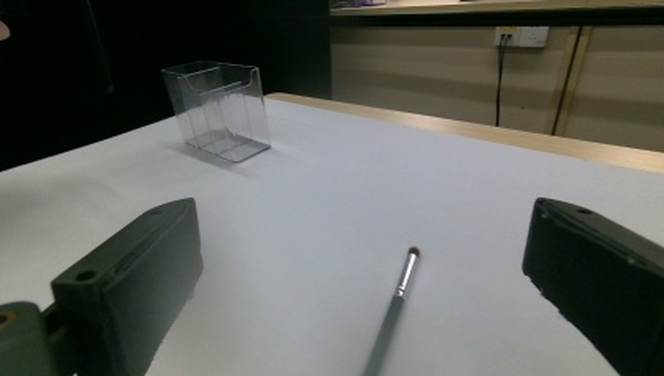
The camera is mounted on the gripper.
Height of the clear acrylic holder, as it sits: 98 millimeters.
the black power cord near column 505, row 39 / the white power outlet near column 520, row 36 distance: 52 millimeters.
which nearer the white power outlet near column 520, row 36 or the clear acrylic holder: The clear acrylic holder.
